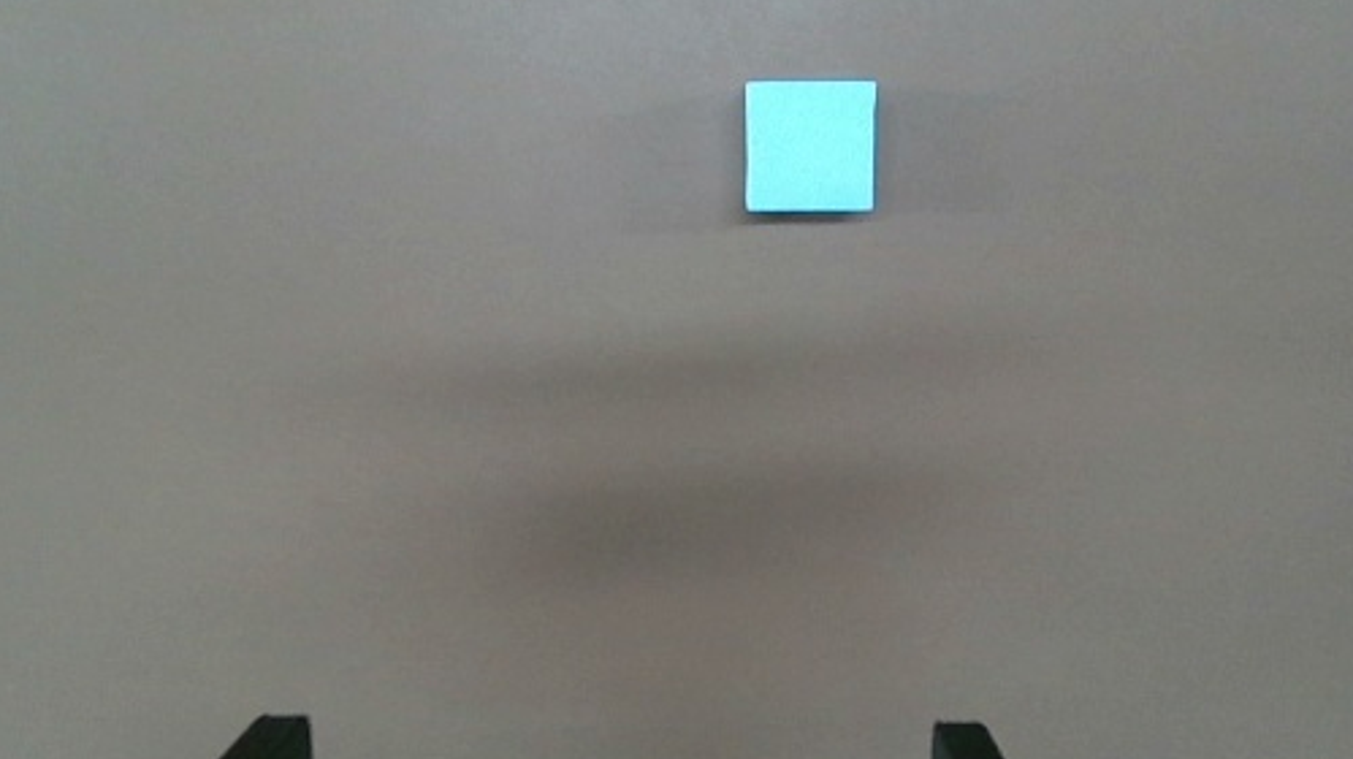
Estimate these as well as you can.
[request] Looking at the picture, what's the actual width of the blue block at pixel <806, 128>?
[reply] 0.061 metres
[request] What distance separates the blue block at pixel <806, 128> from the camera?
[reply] 0.501 metres
